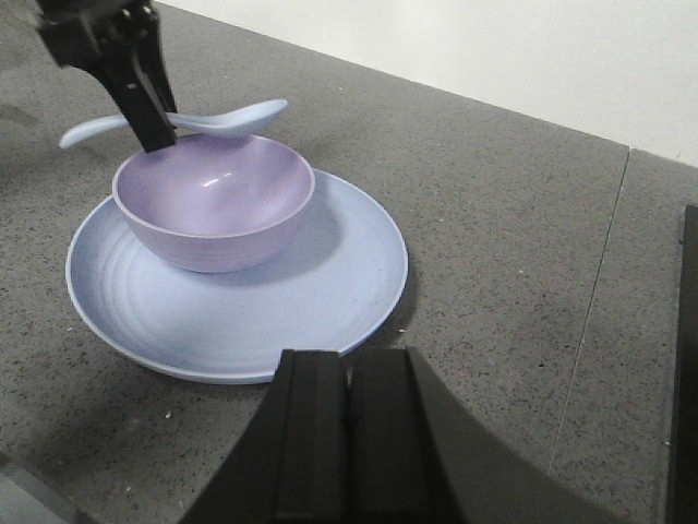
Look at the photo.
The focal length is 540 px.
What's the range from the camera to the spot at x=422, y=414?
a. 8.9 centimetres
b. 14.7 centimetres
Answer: a
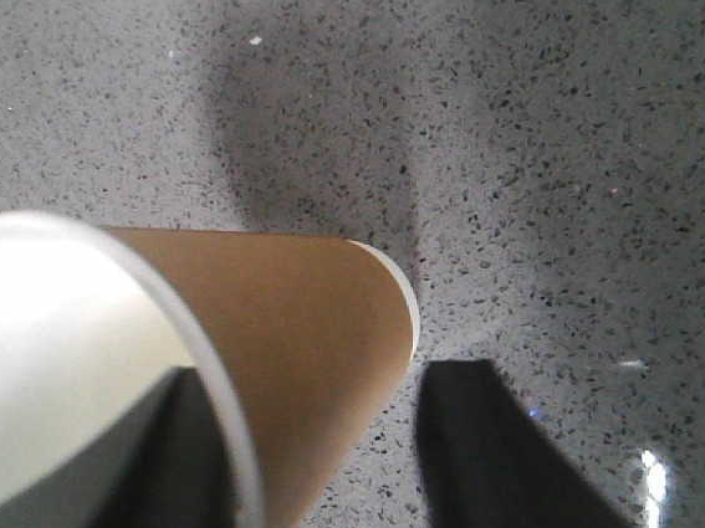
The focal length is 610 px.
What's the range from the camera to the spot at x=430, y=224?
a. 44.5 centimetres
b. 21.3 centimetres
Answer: b
